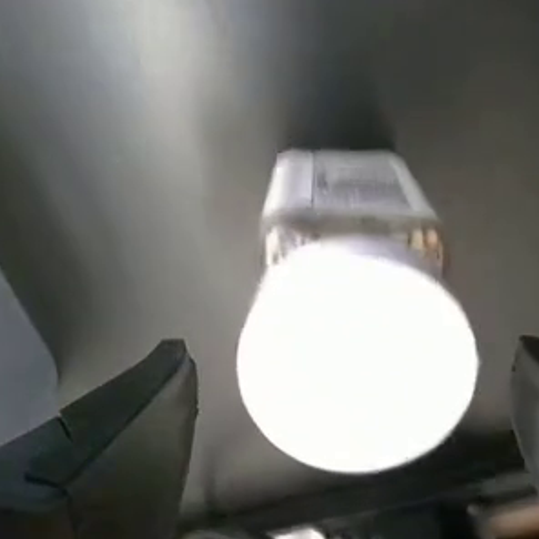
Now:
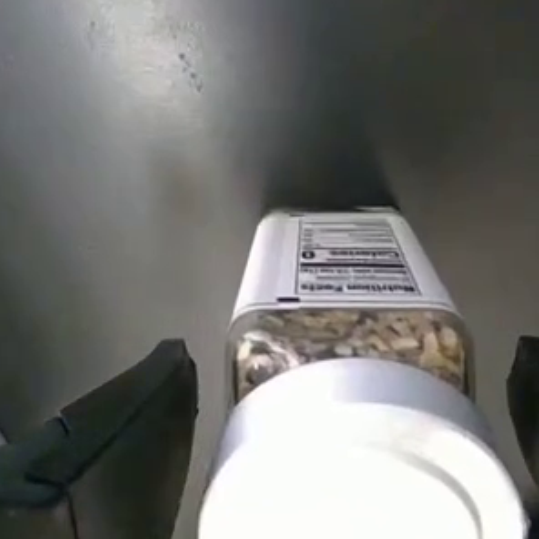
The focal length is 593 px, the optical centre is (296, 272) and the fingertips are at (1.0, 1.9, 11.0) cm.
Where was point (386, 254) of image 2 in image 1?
[386, 182]
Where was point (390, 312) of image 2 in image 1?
[387, 218]
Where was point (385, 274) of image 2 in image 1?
[385, 195]
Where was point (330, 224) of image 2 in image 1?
[340, 161]
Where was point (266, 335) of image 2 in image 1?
[288, 227]
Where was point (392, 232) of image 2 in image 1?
[391, 167]
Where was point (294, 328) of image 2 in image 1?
[309, 224]
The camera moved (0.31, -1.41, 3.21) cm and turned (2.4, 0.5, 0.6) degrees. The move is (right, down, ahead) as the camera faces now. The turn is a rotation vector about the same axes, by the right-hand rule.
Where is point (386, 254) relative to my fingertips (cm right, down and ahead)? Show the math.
Same point in image 1: (386, 182)
Lens distortion: small
Corrected for the turn = (386, 182) rotated by (-2.4, -0.5, -0.6) degrees = (379, 206)
Parallax in y = 206 − 254 = -48 px
Pixels from centre = 206 − 272 = -66 px
Depth = (focal length × move down − pixels from centre × move ahead) / parallax = (593 × (-1.41) − (-66) × 3.21) / (-48) = (-836.13 − (-211.86)) / (-48) = -624.27 / (-48) = 13.0 cm
Right of the camera = (x − centre x) × depth / focal length = (386 − 296) × 13.0 / 593 = 2.0 cm
Down from the camera = (y − centre y) × depth / focal length = (254 − 272) × 13.0 / 593 = -0.4 cm
Offset = (right, down, depth) − fingertips = (2.0, -0.4, 13.0) − (1.0, 1.9, 11.0) = (1.0, -2.3, 2.0) cm
Is that point where the fingertips would close? no
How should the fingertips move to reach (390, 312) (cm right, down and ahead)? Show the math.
Same point in image 1: (387, 218)
Lens distortion: small
Corrected for the turn = (387, 218) rotated by (-2.4, -0.5, -0.6) degrees = (381, 242)
Parallax in y = 242 − 312 = -70 px
Pixels from centre = 242 − 272 = -30 px
Depth = (focal length × move down − pixels from centre × move ahead) / parallax = (593 × (-1.41) − (-30) × 3.21) / (-70) = (-836.13 − (-96.3)) / (-70) = -739.83 / (-70) = 10.6 cm
Right of the camera = (x − centre x) × depth / focal length = (390 − 296) × 10.6 / 593 = 1.7 cm
Down from the camera = (y − centre y) × depth / focal length = (312 − 272) × 10.6 / 593 = 0.7 cm
Offset = (right, down, depth) − fingertips = (1.7, 0.7, 10.6) − (1.0, 1.9, 11.0) = (0.7, -1.2, -0.4) cm
Is that point where the fingertips would close? maybe
